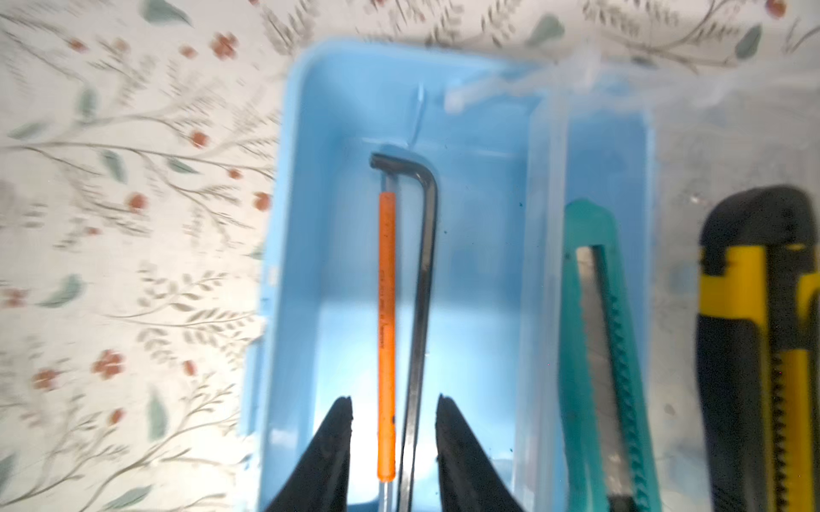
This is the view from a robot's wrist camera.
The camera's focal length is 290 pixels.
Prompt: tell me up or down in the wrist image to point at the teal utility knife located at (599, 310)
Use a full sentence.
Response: In the gripper's camera frame, the direction toward the teal utility knife located at (599, 310) is up.

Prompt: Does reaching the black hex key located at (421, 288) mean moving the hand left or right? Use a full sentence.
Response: To reach the black hex key located at (421, 288), the hand has to go right.

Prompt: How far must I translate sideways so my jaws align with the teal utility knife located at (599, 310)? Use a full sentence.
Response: Compared with the fingertips, the teal utility knife located at (599, 310) sits off to the side by 7.4 cm to the right.

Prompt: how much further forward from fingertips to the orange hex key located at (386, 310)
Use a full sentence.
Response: The axial distance from the jaws to the orange hex key located at (386, 310) is 7.8 cm.

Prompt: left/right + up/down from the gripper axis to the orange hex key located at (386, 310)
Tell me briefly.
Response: Move 0.4 cm to the left and 2.1 cm down.

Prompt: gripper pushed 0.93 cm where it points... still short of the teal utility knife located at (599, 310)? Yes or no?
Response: yes

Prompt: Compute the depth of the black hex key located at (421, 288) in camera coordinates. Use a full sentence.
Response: The black hex key located at (421, 288) lies at roughly 17.9 cm from the camera.

